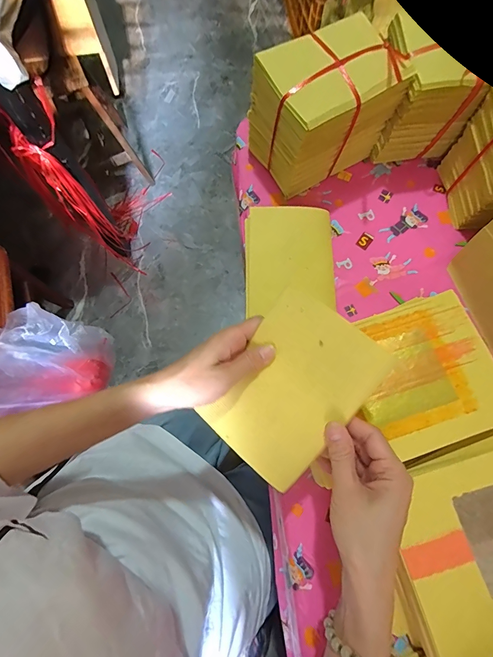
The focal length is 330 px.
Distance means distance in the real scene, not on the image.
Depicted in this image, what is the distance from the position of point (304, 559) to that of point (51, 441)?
0.299 m

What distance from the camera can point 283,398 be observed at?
317 millimetres

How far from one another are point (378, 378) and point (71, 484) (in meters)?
0.442

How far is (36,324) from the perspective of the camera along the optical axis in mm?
624

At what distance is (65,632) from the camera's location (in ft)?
0.670

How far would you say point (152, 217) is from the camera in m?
1.382

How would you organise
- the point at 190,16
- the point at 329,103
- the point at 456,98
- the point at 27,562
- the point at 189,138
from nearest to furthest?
the point at 27,562, the point at 329,103, the point at 456,98, the point at 189,138, the point at 190,16

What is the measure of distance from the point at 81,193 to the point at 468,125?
90.7 centimetres

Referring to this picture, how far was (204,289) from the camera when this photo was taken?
1307 mm

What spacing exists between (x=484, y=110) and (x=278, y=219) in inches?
11.72

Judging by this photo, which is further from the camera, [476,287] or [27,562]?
[476,287]

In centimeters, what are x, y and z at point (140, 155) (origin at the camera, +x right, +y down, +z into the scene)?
(-46.9, -76.9, 147.0)

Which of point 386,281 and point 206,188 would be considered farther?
point 206,188

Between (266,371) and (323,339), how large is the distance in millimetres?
63

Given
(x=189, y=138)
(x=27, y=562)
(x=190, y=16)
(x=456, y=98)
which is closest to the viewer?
(x=27, y=562)

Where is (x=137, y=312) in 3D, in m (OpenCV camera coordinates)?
(-0.414, -0.059, 1.258)

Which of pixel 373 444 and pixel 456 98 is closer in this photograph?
pixel 373 444

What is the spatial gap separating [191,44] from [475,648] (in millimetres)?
2173

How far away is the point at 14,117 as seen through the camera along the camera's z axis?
728 mm

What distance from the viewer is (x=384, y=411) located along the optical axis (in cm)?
36.9

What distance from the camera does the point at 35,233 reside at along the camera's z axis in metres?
1.309

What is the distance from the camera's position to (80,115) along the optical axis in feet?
4.502

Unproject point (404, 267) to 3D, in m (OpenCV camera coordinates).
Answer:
(0.230, -0.089, 0.484)
